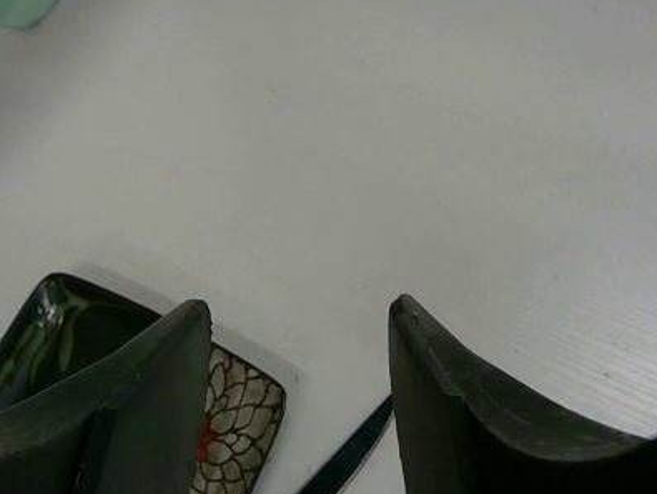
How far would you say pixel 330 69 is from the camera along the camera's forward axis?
45.8cm

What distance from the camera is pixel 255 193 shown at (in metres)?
0.432

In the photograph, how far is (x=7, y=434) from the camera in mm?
74

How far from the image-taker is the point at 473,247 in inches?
14.83

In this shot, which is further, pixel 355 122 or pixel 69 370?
pixel 355 122

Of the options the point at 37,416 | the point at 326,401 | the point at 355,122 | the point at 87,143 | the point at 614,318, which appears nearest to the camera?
the point at 37,416

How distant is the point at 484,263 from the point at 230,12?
0.946 feet

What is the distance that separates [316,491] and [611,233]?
209 millimetres

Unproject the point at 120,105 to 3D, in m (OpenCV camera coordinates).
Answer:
(-0.159, -0.109, 0.499)

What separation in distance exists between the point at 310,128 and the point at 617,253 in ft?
0.678

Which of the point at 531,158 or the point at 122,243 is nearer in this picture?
the point at 531,158

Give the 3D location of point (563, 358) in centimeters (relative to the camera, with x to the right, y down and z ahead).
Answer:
(12.0, 5.7, 33.9)

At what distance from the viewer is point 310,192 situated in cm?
42.1

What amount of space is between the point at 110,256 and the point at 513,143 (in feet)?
0.890

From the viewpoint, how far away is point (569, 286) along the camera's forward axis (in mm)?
353

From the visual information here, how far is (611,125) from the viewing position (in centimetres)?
38.3

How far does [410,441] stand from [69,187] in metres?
0.424

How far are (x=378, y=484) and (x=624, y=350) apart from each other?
0.142 m

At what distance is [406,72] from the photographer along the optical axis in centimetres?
43.9

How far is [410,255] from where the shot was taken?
38.5cm

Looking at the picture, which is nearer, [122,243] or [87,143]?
[122,243]

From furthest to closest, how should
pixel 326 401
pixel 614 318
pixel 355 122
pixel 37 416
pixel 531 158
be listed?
pixel 355 122 → pixel 531 158 → pixel 326 401 → pixel 614 318 → pixel 37 416

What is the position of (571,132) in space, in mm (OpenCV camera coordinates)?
(144, -68, 388)
